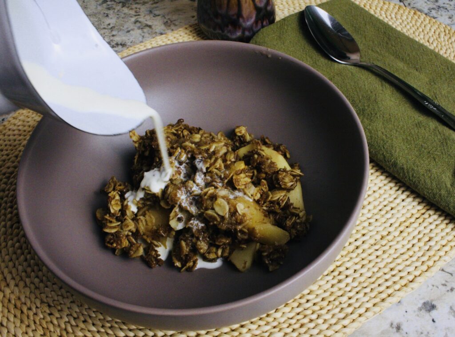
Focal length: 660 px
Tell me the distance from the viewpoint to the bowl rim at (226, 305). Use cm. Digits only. 32.8
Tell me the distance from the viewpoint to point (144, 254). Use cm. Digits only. 39.4
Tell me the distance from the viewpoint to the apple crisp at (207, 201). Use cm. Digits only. 38.2
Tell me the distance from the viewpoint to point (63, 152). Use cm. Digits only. 41.5
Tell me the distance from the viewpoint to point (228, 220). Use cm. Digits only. 37.9
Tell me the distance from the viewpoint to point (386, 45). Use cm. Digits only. 51.0
